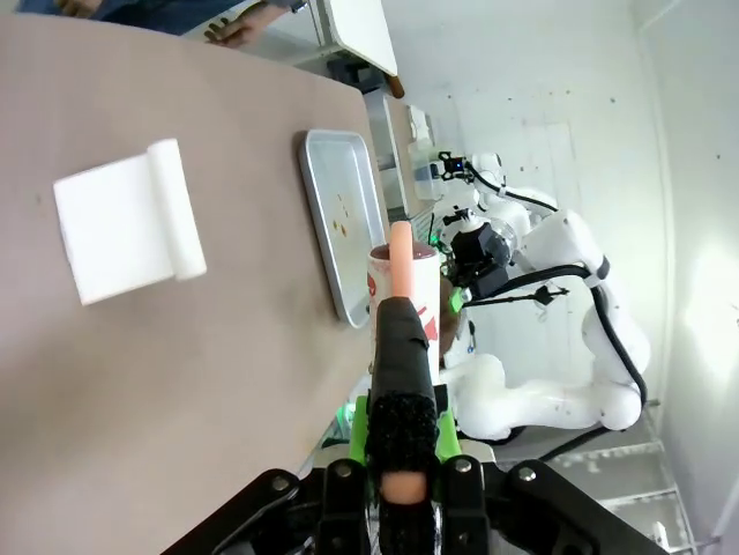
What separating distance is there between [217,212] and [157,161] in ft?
0.605

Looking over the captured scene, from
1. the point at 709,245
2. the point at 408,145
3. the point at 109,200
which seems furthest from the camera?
the point at 709,245

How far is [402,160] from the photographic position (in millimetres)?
1987

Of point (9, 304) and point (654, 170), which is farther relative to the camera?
point (654, 170)

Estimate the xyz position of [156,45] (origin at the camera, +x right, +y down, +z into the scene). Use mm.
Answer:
(-235, -262, 368)

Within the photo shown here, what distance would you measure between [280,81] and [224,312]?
0.397 m

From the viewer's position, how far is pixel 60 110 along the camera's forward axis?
0.865ft

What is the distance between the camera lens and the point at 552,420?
2.767 feet

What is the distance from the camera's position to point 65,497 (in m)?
0.233

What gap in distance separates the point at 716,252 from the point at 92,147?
134.72 inches

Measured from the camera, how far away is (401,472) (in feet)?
0.371

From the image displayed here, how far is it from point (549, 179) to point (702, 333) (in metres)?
1.904

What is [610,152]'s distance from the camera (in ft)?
10.320

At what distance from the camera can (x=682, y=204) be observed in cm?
279.4

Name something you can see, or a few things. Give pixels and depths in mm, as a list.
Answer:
- lint roller (404, 279): 208 mm

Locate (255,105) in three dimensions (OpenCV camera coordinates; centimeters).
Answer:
(-16.4, -25.5, 55.3)

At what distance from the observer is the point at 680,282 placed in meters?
3.070

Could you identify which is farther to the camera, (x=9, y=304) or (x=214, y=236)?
(x=214, y=236)
